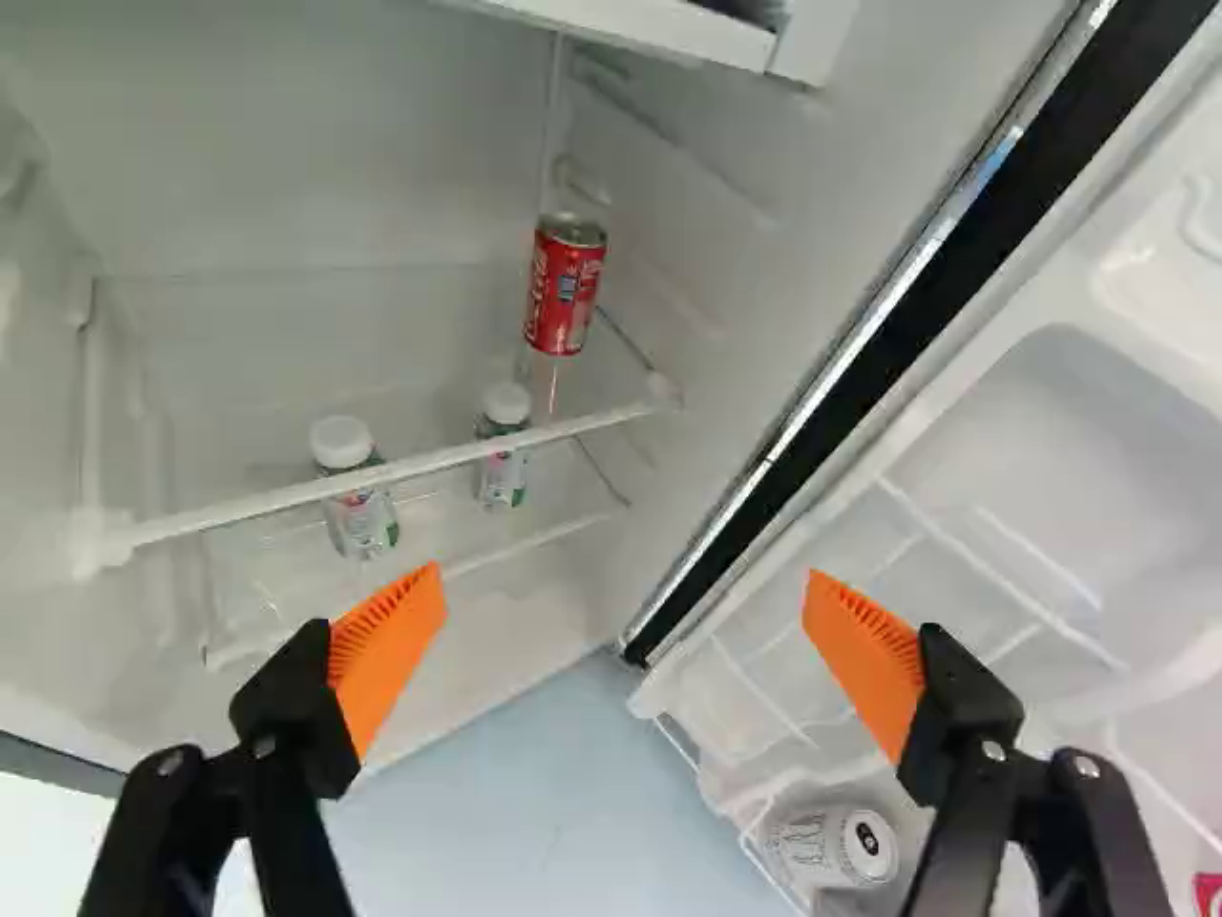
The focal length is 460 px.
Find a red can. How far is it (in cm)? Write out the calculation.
Location: (569, 243)
Endpoints: (546, 353), (576, 217)
Size in the image = √((576 - 546)² + (353 - 217)²) = 139 px
Physical size ≈ 10.9 cm
Distance from the camera = focal length × physical size / size in the image = 460 × 10.9 / 139 = 36.1 cm
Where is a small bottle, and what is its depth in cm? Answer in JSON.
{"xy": [363, 524], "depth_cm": 38.0}
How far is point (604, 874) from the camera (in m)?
0.491
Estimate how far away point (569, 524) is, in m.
0.511
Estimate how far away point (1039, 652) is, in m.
0.223
